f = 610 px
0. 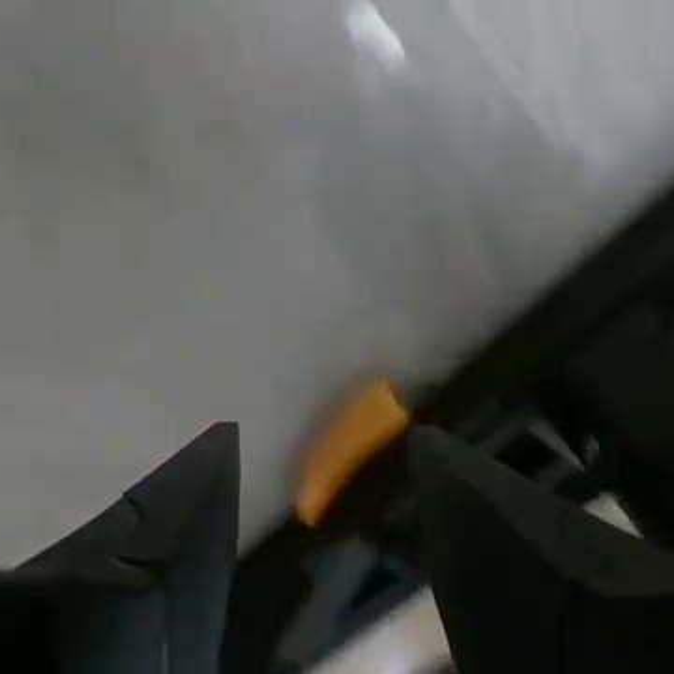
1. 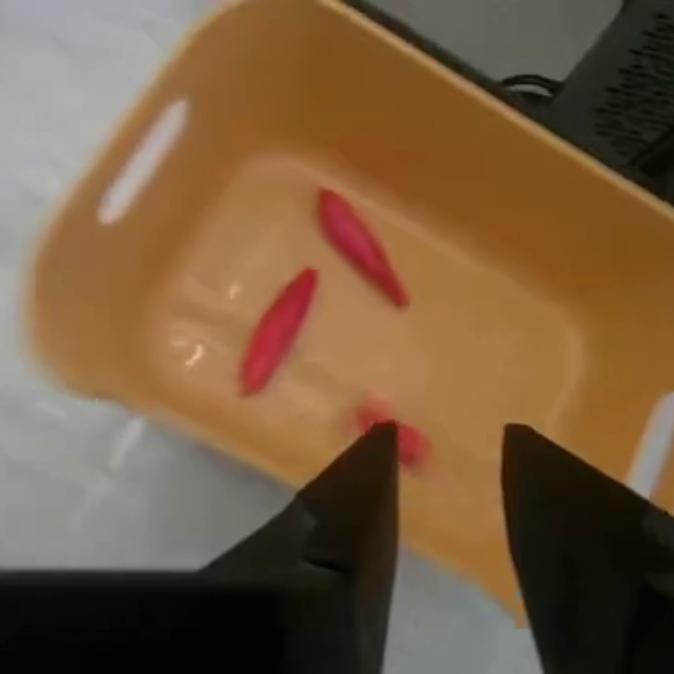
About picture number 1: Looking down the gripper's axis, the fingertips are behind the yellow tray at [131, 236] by four inches.
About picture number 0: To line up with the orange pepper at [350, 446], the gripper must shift right.
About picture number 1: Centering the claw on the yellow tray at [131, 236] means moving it four inches to the left and one inch up.
